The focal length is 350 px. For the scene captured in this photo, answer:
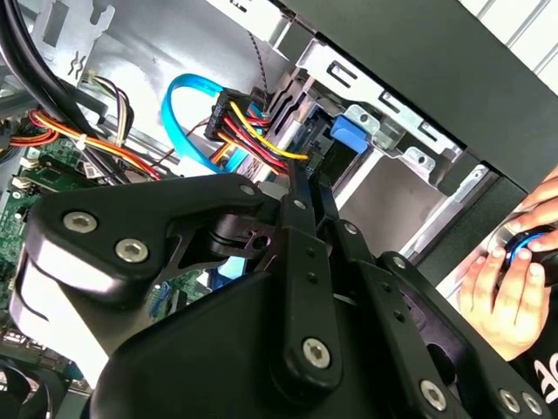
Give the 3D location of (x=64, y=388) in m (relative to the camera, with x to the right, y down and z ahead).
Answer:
(-0.212, 0.179, 0.339)

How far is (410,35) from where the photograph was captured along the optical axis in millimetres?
122

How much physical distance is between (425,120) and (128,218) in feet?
0.396

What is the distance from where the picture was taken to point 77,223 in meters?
0.071

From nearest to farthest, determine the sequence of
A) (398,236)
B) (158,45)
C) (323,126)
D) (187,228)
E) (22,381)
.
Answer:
(187,228) < (323,126) < (398,236) < (158,45) < (22,381)

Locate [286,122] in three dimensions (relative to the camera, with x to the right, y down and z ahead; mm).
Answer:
(4, -44, 181)

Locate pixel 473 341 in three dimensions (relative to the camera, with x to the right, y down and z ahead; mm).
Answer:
(52, 35, 90)

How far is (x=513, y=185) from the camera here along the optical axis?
15.3cm

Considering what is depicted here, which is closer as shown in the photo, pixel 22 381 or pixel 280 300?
pixel 280 300

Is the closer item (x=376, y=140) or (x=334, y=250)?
(x=334, y=250)

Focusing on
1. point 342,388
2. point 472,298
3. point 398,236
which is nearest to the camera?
point 342,388

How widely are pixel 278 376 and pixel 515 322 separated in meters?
0.409

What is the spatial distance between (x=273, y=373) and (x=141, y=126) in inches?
11.11

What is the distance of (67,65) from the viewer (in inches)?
8.64

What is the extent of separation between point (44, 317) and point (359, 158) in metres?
0.138

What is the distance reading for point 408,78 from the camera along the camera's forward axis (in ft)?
0.422

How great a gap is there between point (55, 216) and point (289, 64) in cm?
25.2

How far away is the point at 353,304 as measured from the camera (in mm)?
93

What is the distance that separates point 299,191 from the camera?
0.133 meters

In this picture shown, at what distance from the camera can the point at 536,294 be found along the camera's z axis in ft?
1.135

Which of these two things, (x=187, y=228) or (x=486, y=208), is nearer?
(x=187, y=228)

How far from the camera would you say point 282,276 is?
0.274ft

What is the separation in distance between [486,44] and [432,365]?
0.383ft
